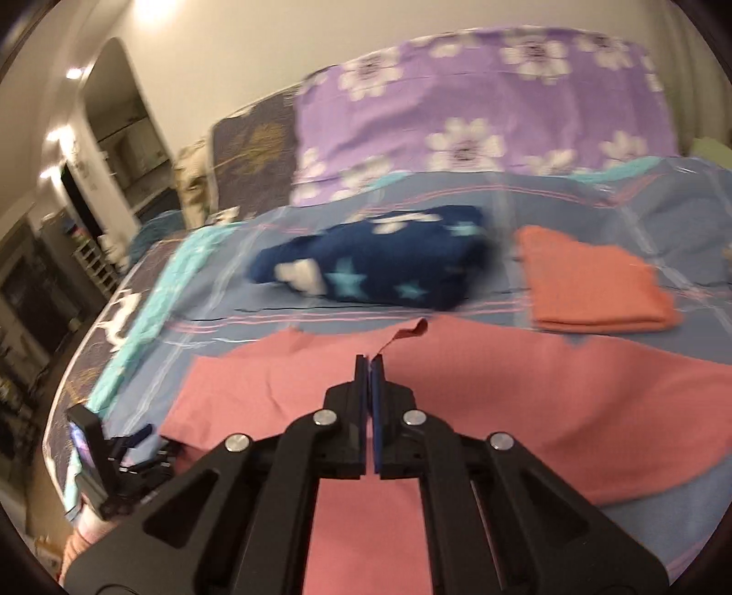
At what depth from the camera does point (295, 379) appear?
296 mm

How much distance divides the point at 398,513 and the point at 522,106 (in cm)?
97.6

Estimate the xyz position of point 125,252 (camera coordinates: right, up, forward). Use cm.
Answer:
(-258.6, 40.0, 217.4)

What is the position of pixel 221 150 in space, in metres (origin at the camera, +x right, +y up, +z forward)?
(-0.661, 0.632, 1.041)

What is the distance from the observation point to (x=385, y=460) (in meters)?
0.07

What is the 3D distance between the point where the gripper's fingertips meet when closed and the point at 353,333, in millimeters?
197

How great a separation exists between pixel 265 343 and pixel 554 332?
0.35 m

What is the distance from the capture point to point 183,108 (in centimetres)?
109.0

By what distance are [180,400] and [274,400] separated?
0.547 ft

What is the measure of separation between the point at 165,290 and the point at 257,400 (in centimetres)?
53.1

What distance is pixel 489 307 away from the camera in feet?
0.96

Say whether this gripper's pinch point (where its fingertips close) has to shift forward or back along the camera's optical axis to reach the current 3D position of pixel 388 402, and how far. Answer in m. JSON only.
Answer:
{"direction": "back", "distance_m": 0.039}

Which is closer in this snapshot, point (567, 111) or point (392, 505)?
point (392, 505)

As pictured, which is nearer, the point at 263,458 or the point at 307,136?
the point at 263,458

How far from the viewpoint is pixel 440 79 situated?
69.1 centimetres

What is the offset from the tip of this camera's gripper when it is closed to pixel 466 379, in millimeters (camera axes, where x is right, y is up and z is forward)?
(87, -43, 101)

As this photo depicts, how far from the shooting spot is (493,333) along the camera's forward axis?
0.26 meters

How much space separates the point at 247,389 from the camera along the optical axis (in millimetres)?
303

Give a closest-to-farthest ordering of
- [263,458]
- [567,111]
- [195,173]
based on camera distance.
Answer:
[263,458]
[567,111]
[195,173]

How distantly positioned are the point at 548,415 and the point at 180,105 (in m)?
1.89

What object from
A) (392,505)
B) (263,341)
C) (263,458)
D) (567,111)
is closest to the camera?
(263,458)

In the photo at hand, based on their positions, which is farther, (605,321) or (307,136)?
(307,136)

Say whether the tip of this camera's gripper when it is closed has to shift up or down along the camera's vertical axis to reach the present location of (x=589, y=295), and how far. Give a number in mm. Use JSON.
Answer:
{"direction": "up", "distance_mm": 31}

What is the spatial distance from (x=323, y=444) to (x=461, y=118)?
91.3cm

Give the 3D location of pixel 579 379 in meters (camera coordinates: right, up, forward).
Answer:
(0.174, -0.073, 0.174)

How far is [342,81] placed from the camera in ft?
2.70

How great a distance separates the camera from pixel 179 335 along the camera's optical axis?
511mm
